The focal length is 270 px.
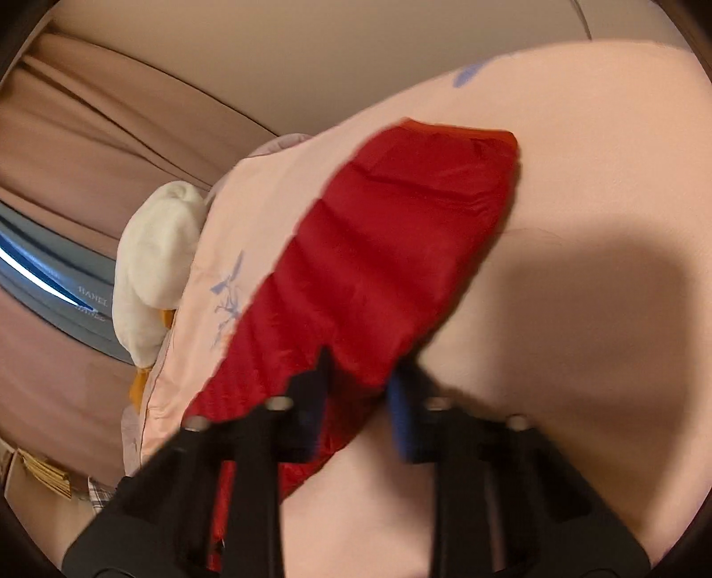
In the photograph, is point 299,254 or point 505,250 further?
point 299,254

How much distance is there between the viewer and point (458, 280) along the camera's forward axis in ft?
0.33

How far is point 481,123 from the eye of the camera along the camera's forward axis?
0.12m

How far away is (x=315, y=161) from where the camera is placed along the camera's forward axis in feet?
1.00

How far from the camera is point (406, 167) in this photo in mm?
130

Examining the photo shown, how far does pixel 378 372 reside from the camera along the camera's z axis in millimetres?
101

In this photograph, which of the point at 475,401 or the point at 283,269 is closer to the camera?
the point at 475,401

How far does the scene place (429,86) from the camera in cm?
17.7

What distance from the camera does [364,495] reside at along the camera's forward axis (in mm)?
93

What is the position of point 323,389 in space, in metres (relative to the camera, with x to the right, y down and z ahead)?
(-0.011, 0.037, 0.090)

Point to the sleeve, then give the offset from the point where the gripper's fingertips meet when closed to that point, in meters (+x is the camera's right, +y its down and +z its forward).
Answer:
(391, 266), offset (0.014, -0.043, -0.013)

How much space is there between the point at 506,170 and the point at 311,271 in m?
0.11

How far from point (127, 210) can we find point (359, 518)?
132.0 centimetres

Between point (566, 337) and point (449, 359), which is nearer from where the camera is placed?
point (566, 337)

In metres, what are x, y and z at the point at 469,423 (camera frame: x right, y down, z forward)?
(0.032, 0.040, 0.066)

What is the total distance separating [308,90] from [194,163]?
60.2cm

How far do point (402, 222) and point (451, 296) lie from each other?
0.132 ft

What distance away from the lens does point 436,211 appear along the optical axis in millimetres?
110
